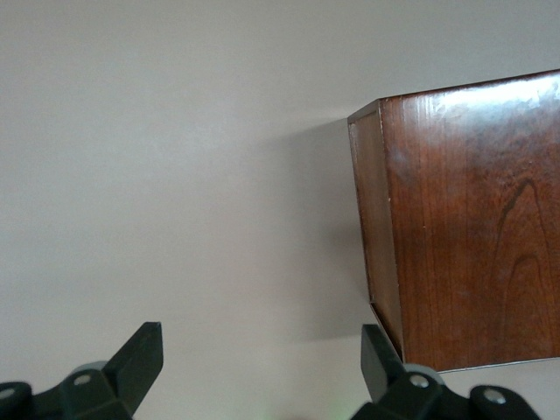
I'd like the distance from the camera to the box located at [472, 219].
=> 39.1 centimetres
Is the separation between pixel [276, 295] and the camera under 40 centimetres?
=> no
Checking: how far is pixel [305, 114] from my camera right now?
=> 57.9 centimetres
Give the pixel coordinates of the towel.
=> No towel in view, so I can't say.
